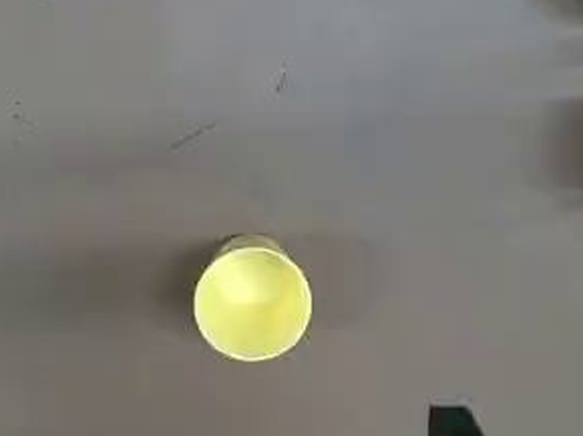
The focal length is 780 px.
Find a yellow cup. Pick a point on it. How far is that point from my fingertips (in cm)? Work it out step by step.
Where the fingertips would meet: at (207, 412), depth ≈ 15.6 cm
Yellow cup: at (252, 302), depth ≈ 53.3 cm
Ahead = object depth − fingertip depth = 53.3 − 15.6 = 37.7 cm
Right of the fingertips ≈ 1.0 cm
Down from the fingertips ≈ 5.6 cm
Total distance = √(ahead² + right² + down²) = √(37.7² + 1.0² + 5.6²) = 38.1 cm
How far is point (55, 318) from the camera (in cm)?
59.0
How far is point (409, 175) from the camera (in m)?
0.579
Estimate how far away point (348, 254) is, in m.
0.586
